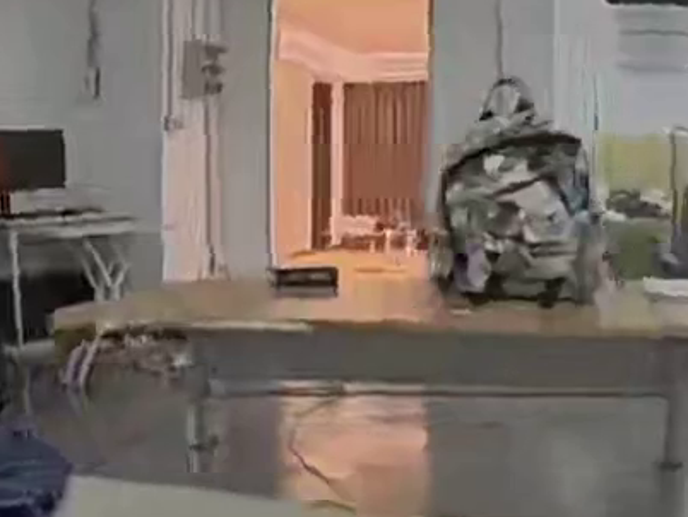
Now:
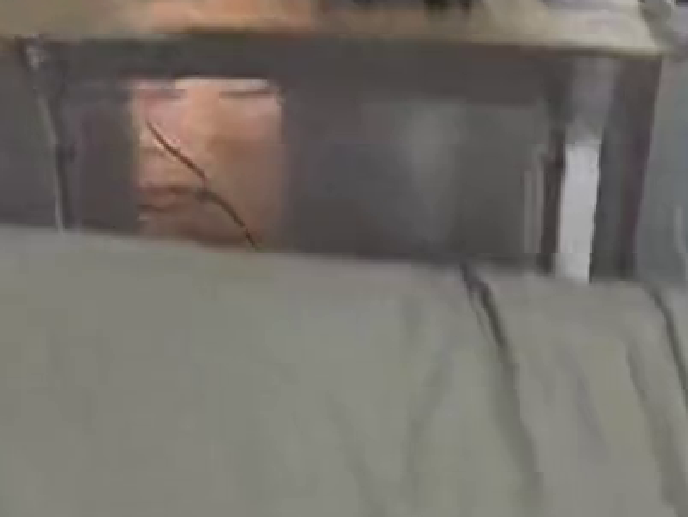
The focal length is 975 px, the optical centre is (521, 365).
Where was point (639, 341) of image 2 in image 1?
out of view
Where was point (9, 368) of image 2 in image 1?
out of view
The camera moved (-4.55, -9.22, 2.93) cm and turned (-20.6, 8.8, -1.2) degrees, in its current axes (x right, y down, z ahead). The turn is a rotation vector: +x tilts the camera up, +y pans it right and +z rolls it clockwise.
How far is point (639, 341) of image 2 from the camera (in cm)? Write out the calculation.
Match in image 1: out of view, so can't triangulate
Estimated depth ≈ 81.3 cm
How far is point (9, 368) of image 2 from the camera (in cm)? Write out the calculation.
Match in image 1: out of view, so can't triangulate
Estimated depth ≈ 67.2 cm
